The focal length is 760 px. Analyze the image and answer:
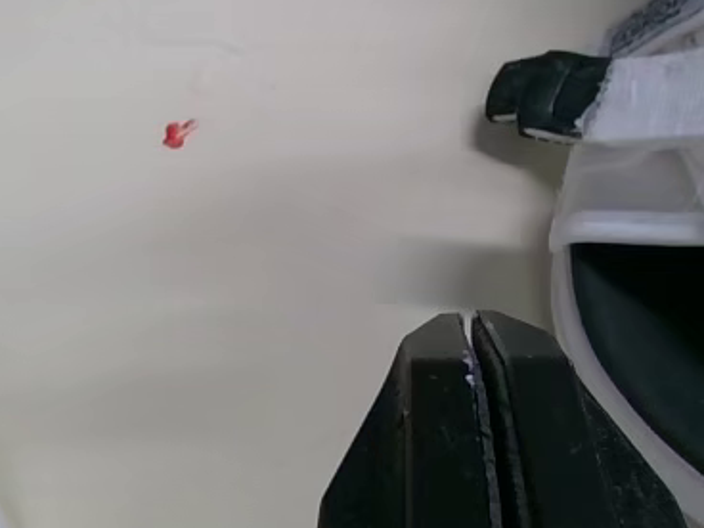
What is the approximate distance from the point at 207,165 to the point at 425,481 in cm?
17.4

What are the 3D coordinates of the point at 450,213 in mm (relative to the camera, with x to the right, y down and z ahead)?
(26, -13, 199)

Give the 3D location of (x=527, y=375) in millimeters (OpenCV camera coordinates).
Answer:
(17, 11, 72)

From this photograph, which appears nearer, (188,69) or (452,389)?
(452,389)

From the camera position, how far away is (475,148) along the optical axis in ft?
0.70

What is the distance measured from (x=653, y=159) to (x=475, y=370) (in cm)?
8.2

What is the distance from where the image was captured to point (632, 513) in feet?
0.20

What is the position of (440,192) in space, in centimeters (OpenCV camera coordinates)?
(2.4, -1.9, 20.4)

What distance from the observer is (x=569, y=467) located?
0.207ft

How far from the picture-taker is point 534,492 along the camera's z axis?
6.1 cm

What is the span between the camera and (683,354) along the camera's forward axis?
0.13 meters

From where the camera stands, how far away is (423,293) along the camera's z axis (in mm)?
183

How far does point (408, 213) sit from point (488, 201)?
0.02 metres

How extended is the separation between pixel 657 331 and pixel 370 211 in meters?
0.09

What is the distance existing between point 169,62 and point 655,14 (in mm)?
160

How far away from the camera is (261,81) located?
24.8 centimetres

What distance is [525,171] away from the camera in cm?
20.5

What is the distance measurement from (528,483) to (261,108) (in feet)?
0.64

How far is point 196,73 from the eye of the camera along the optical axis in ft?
0.84
